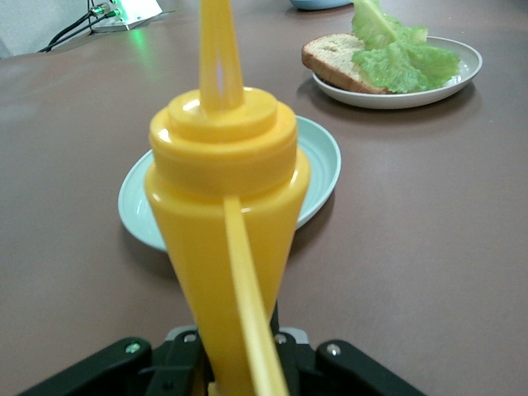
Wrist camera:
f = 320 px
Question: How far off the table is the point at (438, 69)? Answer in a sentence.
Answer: Its height is 2.8 centimetres.

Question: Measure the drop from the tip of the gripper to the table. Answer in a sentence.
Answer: I'd estimate 3.8 centimetres.

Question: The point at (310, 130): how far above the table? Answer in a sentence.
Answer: Its height is 2.2 centimetres.

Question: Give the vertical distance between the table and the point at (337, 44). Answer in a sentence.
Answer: It's 4.5 centimetres up.

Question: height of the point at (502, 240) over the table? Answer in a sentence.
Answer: It's 0.0 centimetres up.

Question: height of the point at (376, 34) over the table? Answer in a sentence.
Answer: It's 5.5 centimetres up.

